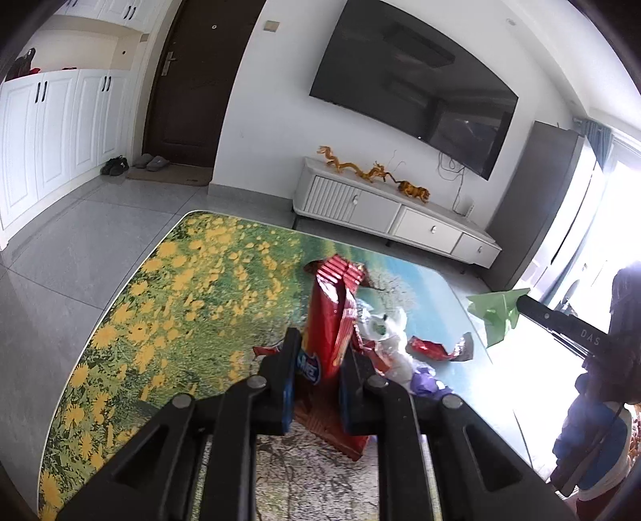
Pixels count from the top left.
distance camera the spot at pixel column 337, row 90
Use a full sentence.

The estimated depth of the spot at pixel column 337, row 90 from the camera is 1.212 meters.

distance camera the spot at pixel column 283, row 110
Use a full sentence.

The estimated depth of the spot at pixel column 283, row 110 from the camera is 1.312 meters.

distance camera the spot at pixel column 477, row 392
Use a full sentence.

The estimated depth of the spot at pixel column 477, row 392 from the camera is 0.278 meters.

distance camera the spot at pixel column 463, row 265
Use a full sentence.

The estimated depth of the spot at pixel column 463, row 265 from the camera is 2.077 meters.

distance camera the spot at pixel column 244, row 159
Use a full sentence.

The estimated depth of the spot at pixel column 244, row 159 from the camera is 1.493 meters.

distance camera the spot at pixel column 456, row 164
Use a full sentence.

The estimated depth of the spot at pixel column 456, row 164 from the camera is 1.618 meters.

